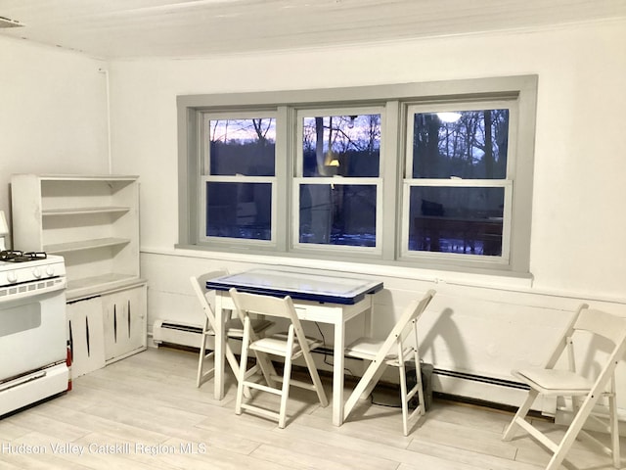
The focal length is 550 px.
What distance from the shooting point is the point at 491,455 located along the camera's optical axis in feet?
9.79

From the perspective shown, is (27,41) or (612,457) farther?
(27,41)

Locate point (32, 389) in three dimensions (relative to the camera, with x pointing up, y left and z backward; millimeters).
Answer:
(-961, 1749, -3408)

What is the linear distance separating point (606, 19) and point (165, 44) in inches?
116

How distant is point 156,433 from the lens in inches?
125

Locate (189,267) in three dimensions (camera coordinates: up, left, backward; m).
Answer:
(-0.27, 1.04, -4.57)

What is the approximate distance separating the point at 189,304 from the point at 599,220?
3130 mm

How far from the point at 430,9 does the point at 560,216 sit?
1.47m

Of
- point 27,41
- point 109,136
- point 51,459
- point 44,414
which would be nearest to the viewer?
point 51,459

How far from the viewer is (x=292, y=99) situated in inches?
161

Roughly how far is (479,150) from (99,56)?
3164 mm

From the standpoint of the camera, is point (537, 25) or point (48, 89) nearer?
point (537, 25)

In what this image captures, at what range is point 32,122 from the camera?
13.5 feet

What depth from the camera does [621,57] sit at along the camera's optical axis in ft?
10.3

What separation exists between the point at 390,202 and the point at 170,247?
1958 mm

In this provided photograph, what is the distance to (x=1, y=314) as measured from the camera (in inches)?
127

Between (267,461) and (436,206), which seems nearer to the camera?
(267,461)

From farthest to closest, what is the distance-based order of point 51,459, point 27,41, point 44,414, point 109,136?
1. point 109,136
2. point 27,41
3. point 44,414
4. point 51,459

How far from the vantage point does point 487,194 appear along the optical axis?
3734 mm

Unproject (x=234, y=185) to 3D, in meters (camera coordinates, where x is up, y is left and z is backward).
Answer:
(0.42, 0.66, -4.60)

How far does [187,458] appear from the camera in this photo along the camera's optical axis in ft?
9.50

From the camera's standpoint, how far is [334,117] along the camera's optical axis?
4176mm

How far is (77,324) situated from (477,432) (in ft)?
9.39
